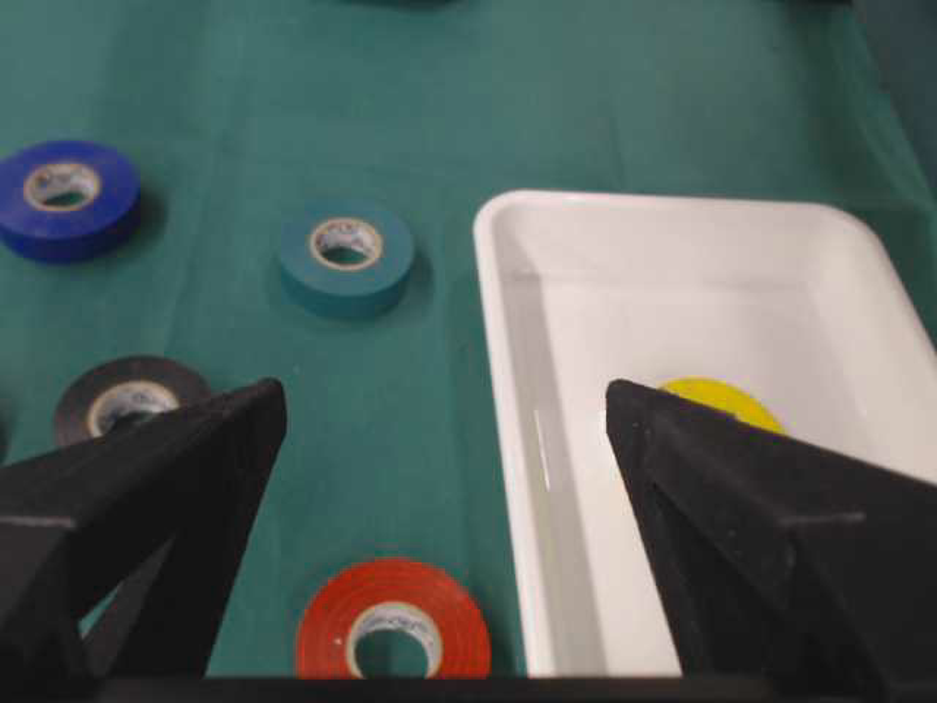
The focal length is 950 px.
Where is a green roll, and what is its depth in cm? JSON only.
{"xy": [346, 257], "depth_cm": 49.0}
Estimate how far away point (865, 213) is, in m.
0.58
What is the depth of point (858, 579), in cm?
7.9
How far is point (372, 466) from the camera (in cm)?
42.2
